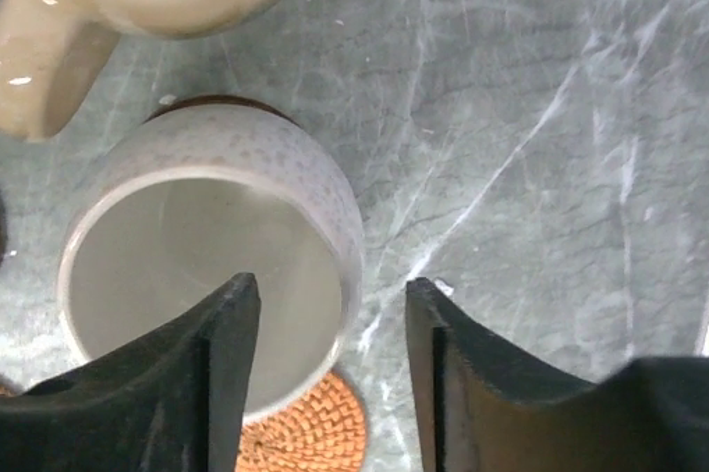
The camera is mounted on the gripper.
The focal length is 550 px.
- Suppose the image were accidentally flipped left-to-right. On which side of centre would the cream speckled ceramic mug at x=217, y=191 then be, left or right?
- Right.
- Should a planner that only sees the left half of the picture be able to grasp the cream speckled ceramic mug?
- Yes.
